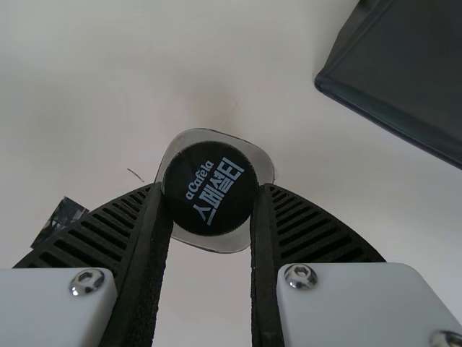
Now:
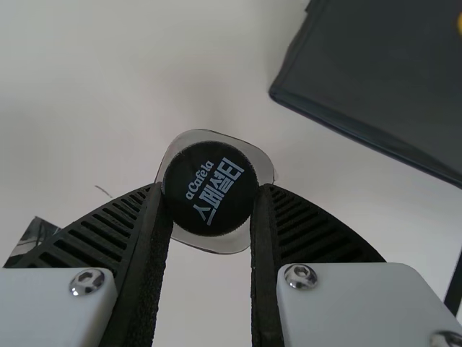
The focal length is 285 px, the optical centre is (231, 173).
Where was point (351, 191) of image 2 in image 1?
[395, 191]
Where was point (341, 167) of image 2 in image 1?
[385, 166]
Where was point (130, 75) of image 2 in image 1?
[168, 54]
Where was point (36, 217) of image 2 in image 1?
[65, 197]
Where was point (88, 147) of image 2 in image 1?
[121, 128]
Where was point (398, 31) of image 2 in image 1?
out of view
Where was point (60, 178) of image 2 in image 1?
[91, 159]
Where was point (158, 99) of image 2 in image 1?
[196, 82]
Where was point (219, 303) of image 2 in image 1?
[249, 299]
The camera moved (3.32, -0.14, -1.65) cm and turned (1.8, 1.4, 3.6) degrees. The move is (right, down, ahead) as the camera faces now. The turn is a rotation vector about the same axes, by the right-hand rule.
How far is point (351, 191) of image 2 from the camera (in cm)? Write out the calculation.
Match in image 1: (395, 191)
Lens distortion: small
Without the rotation = (395, 191) rotated by (-1.8, -1.4, -3.6) degrees = (387, 190)
Parallax in x = 387 - 351 = 36 px
Pixels from centre = 387 - 231 = 156 px
Depth = (focal length * move right - pixels from centre * move ahead) / parallax = (285 * 3.32 - 156 * (-1.65)) / 36 = (946.2 - (-257.4)) / 36 = 1203.6 / 36 = 33.4 cm
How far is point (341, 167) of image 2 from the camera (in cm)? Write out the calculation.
Match in image 1: (385, 166)
Lens distortion: small
Without the rotation = (385, 166) rotated by (-1.8, -1.4, -3.6) degrees = (376, 166)
Parallax in x = 376 - 341 = 35 px
Pixels from centre = 376 - 231 = 145 px
Depth = (focal length * move right - pixels from centre * move ahead) / parallax = (285 * 3.32 - 145 * (-1.65)) / 35 = (946.2 - (-239.25)) / 35 = 1185.45 / 35 = 33.9 cm
